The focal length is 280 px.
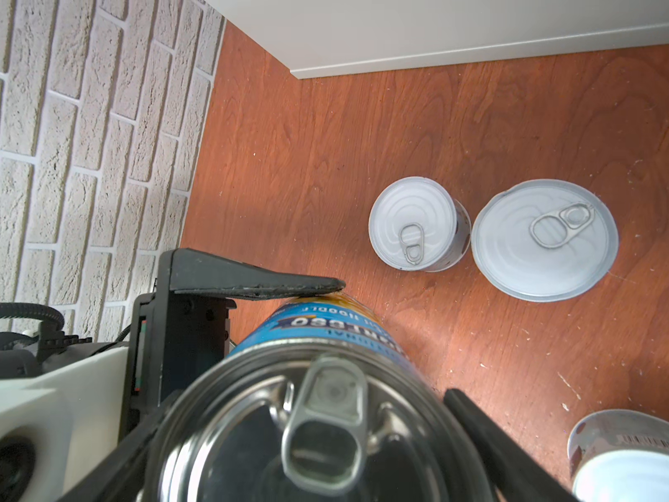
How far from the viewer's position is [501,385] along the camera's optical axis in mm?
252

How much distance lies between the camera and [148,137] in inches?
22.79

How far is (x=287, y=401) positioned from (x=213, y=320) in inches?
4.17

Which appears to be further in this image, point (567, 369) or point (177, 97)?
point (177, 97)

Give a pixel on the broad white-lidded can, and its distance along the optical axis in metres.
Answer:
(545, 239), 0.193 metres

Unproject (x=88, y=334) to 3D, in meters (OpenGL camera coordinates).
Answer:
(-0.550, -0.174, -0.591)

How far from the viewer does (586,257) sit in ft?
0.593

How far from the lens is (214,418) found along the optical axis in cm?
6.7

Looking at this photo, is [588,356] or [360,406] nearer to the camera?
[360,406]

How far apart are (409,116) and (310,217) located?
170 millimetres

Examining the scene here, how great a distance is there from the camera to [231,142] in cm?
52.5

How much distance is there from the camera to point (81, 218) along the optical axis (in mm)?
527

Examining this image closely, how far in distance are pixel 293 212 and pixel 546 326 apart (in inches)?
12.15

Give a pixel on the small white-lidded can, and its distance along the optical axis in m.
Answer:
(413, 224), 0.244 m

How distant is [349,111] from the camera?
0.365 meters

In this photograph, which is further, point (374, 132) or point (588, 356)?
point (374, 132)

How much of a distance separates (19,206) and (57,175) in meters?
0.077

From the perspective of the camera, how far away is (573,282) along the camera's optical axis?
18.3 centimetres

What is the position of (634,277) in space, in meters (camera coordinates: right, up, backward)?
(0.208, -0.017, -0.212)
